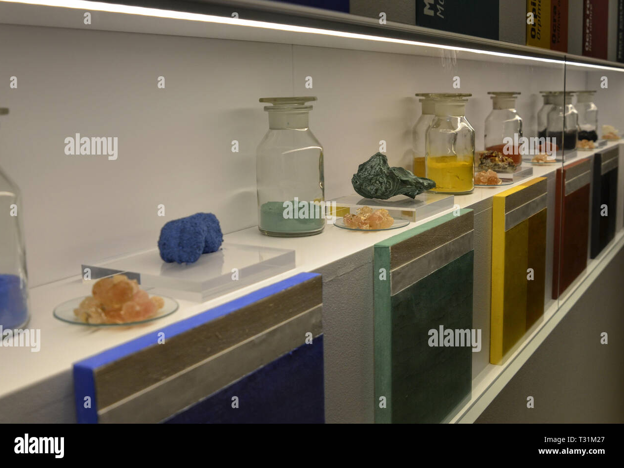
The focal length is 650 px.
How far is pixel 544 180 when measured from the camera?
6.70 ft

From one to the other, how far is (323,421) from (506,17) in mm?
1243

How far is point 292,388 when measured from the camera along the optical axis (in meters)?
0.88

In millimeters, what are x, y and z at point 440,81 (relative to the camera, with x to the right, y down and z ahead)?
(394, -466, 2003)

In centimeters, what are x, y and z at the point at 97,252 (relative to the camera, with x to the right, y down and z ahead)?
(-32, 3, 96)

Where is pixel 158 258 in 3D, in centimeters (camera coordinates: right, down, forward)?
(-23, 4, 96)

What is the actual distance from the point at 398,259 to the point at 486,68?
1360mm

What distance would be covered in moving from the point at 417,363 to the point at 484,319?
53 centimetres

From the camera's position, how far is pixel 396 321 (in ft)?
3.70

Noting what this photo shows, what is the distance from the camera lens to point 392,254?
1.10m

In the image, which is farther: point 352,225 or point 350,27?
point 352,225

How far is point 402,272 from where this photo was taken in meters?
1.14

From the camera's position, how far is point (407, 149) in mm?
1867

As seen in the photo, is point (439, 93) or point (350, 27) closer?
point (350, 27)

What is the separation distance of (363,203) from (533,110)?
150cm

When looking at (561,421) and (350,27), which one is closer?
(350,27)

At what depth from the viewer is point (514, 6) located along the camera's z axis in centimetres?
179

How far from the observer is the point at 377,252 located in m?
1.10

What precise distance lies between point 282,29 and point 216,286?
44cm

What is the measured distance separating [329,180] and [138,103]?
2.04 feet

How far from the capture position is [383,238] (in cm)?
116
